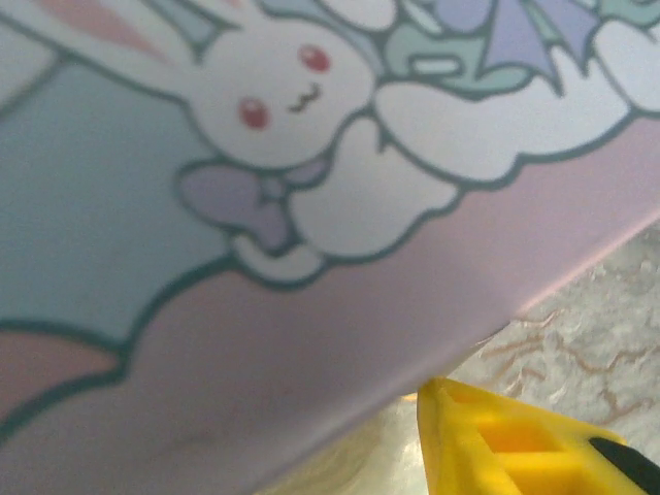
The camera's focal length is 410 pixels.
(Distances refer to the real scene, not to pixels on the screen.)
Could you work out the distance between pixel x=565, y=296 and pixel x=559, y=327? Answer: They're about 1.0 cm apart.
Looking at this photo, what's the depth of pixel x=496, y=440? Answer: About 7.1 cm.
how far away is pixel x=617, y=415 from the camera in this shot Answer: It's roughly 12.7 cm from the lens.
